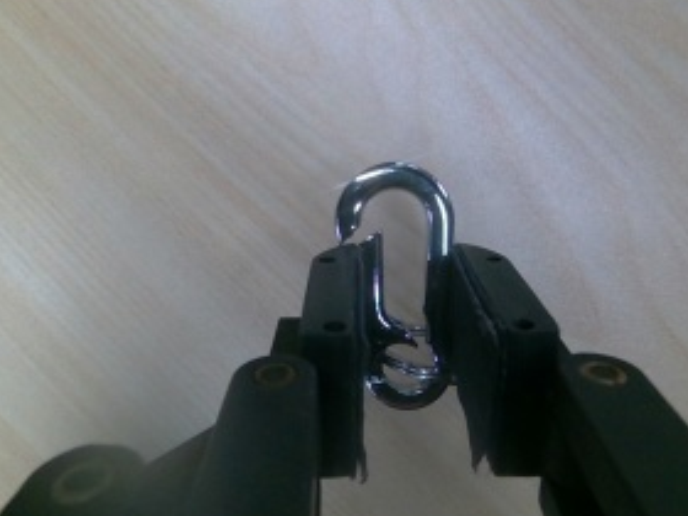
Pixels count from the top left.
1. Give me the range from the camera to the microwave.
There isn't a microwave in this view.
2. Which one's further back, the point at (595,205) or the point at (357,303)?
The point at (595,205)
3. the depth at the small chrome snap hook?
4.7 in
